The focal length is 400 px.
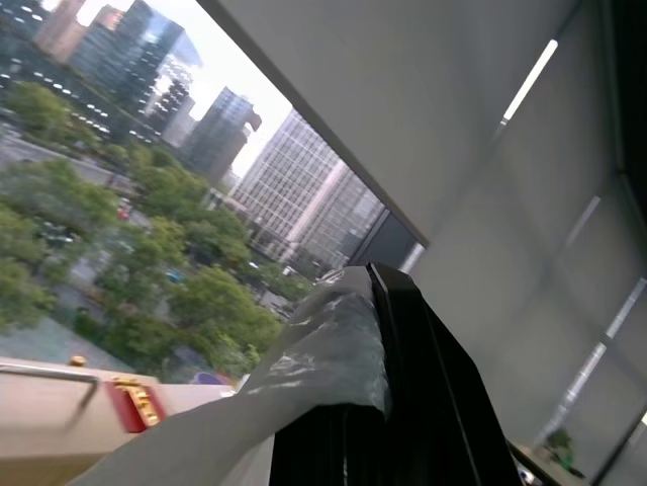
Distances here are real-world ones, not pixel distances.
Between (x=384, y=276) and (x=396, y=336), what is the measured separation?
2.1 centimetres

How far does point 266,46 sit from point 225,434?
1.011 metres

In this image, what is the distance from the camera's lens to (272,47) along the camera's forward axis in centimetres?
94.4

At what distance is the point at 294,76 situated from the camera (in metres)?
1.003

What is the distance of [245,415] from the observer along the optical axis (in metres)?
0.071

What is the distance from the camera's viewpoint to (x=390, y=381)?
0.066 metres

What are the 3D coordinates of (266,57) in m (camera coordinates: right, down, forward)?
(-0.136, -0.455, 0.950)

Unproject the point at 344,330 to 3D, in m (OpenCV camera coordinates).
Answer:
(0.004, 0.015, 0.072)

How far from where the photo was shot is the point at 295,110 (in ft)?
3.653

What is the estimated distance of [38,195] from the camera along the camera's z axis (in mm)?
843

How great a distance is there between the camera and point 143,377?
58.5 centimetres

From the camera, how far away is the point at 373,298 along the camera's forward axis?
82mm

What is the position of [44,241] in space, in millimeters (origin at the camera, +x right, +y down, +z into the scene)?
(-623, -12, 884)

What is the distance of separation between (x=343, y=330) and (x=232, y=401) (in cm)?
2.5

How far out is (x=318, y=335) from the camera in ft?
0.241

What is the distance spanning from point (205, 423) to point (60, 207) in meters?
0.986

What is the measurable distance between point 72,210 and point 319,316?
1.001 m
